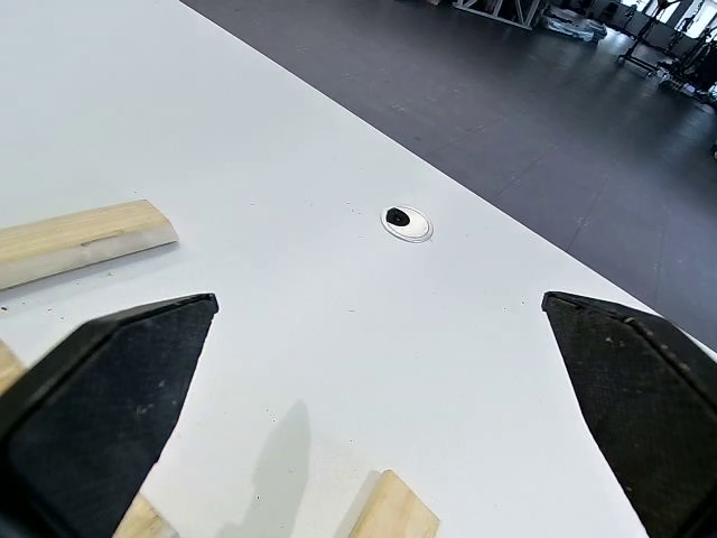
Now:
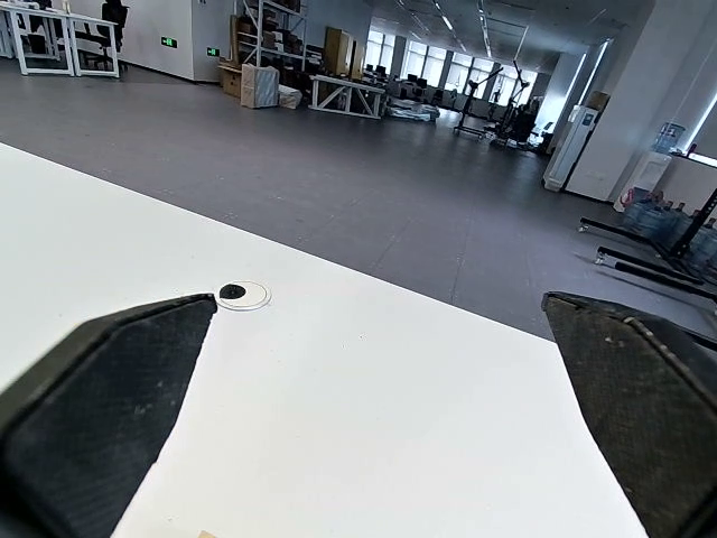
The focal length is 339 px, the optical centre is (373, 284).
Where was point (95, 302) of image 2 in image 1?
[279, 199]
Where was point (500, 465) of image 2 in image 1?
hidden
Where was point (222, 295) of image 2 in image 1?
[388, 219]
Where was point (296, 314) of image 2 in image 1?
[459, 257]
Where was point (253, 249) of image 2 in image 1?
[414, 172]
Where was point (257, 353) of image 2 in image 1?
[422, 291]
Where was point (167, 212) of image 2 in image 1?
[333, 113]
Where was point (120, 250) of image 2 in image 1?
[295, 148]
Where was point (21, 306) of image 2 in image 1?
[219, 189]
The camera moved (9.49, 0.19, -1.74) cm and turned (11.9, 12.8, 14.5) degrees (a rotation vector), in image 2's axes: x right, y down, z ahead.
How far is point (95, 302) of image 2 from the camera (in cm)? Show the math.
Match in image 1: (279, 199)
Lens distortion: small
Corrected for the turn = (279, 199) rotated by (-11.9, -12.8, -14.5) degrees = (183, 304)
Parallax in x = 183 − 95 = 88 px
Pixels from centre = 183 − 373 = -190 px
Depth = (focal length × move right − pixels from centre × move ahead) / parallax = (339 × 9.49 − (-190) × (-1.74)) / 88 = (3217.11 − 330.6) / 88 = 2886.51 / 88 = 32.8 cm
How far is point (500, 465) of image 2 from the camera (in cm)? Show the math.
Match in image 1: hidden, so can't triangulate
Depth ≈ 27.8 cm
